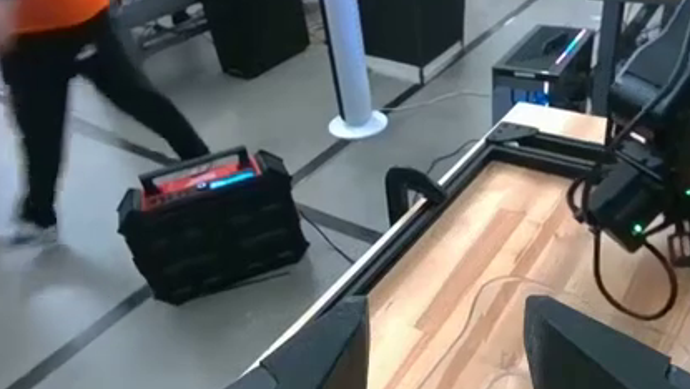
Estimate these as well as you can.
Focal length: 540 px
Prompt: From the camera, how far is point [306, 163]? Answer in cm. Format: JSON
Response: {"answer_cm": 266.9}

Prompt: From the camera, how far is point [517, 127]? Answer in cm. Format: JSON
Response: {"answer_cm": 80.9}

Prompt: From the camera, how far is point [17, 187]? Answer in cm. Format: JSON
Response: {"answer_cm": 295.0}

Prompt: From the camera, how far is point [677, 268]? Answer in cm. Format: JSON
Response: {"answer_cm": 54.8}

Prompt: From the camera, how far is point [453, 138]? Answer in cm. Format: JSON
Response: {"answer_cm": 265.0}

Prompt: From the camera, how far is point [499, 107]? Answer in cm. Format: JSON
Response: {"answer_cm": 200.0}

